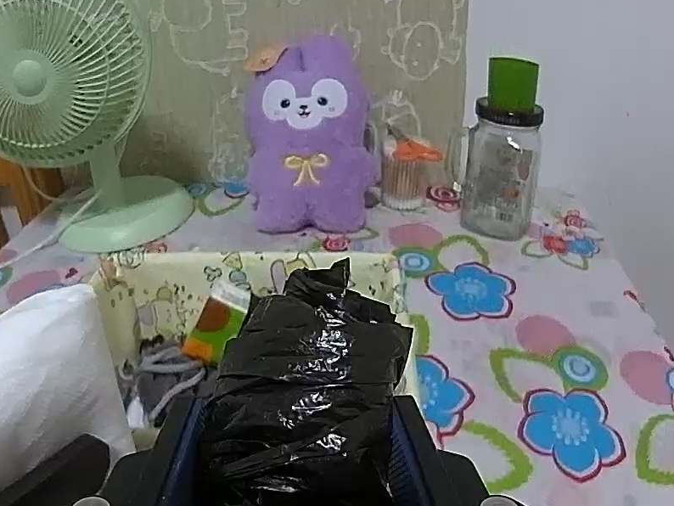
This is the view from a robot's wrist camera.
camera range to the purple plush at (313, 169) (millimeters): 528
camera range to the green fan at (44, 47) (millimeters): 393
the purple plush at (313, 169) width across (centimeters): 12
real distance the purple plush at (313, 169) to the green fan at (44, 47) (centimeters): 29
